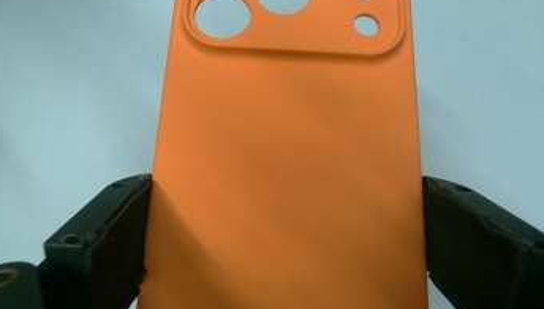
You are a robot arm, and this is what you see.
i need the depth for the spot at (416, 306)
In centimetres, please.

8.1 cm

In terms of depth, which comes first from the camera: the spot at (68, 64) or the spot at (245, 265)?

the spot at (245, 265)

distance camera the orange phone case at pixel (287, 186)
In centimetres, please.

8.6 cm

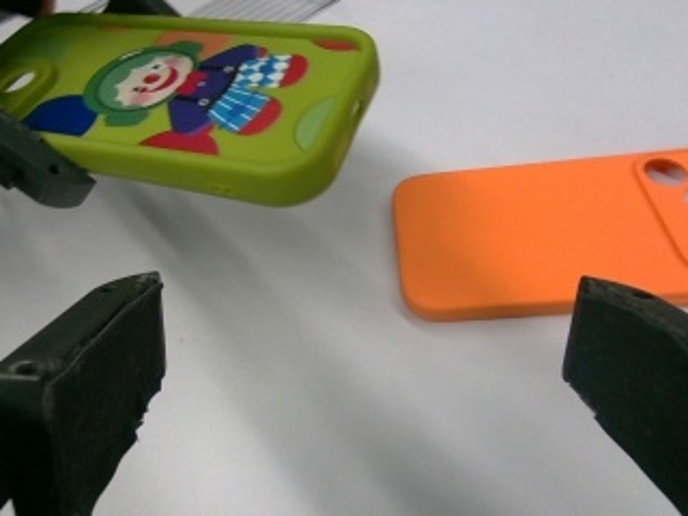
i need the depth for the green case at pixel (185, 102)
In centimetres, please.

14.5 cm

In terms of depth, which comes first from the camera: the orange case at pixel (572, 231) or the spot at (5, 213)?

the orange case at pixel (572, 231)

distance camera the spot at (364, 205)
In centimetres, please.

23.7 cm

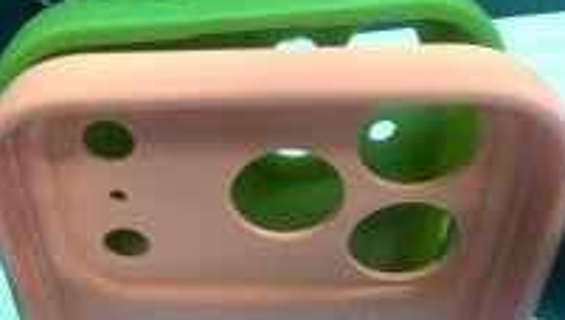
i need the depth for the spot at (80, 304)
In centimetres, please.

8.9 cm

In terms of depth, which comes first from the camera: the spot at (394, 290) or the spot at (476, 85)?

the spot at (476, 85)

distance camera the spot at (411, 287)
In centimetres, please.

9.2 cm

